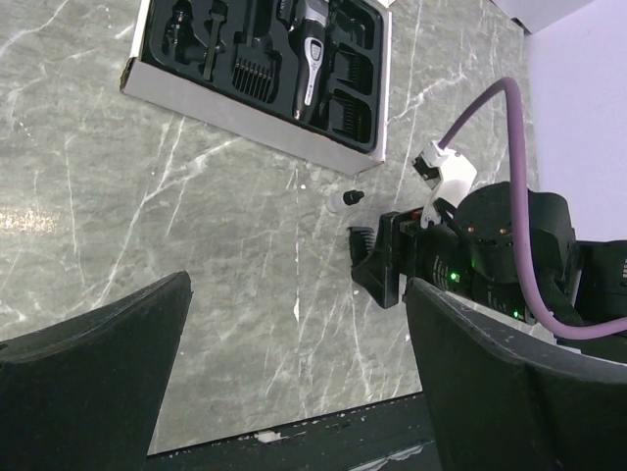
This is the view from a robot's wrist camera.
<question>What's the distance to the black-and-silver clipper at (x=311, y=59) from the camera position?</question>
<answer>409 mm</answer>
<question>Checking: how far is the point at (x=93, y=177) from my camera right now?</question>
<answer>321 mm</answer>
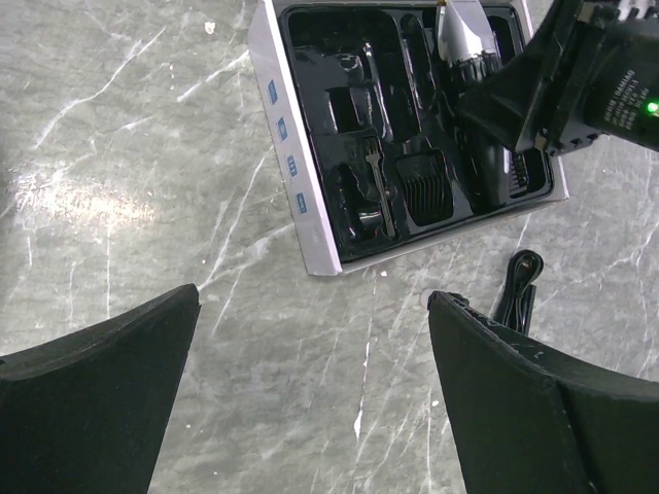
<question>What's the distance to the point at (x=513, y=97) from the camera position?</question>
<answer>287 mm</answer>
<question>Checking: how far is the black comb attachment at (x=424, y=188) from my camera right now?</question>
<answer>344 mm</answer>
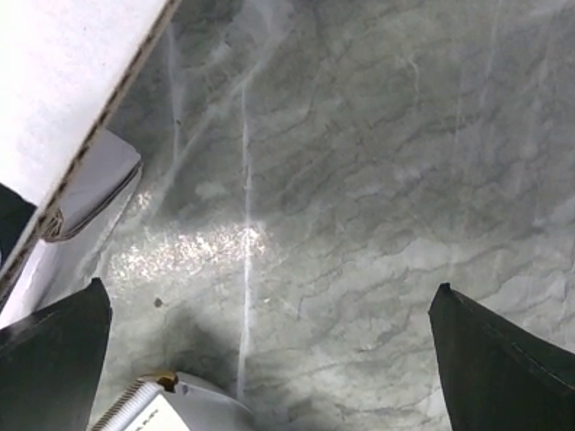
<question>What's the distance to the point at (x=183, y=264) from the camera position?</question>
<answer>182 mm</answer>
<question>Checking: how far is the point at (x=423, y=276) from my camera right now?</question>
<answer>177 mm</answer>
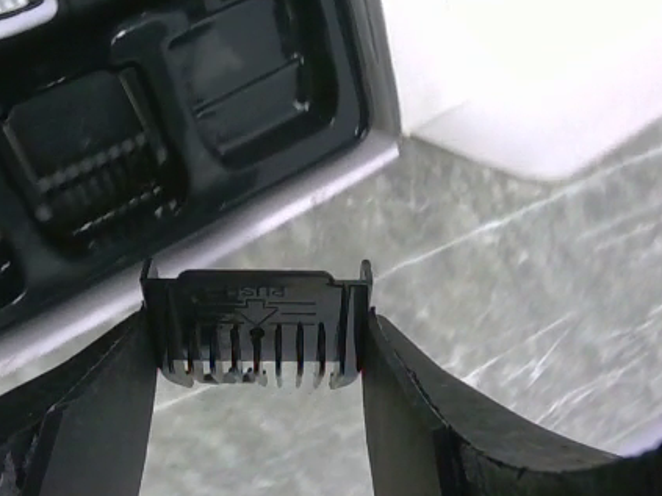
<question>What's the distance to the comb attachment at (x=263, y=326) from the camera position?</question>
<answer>139 mm</answer>
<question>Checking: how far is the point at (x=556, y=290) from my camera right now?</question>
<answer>439 mm</answer>
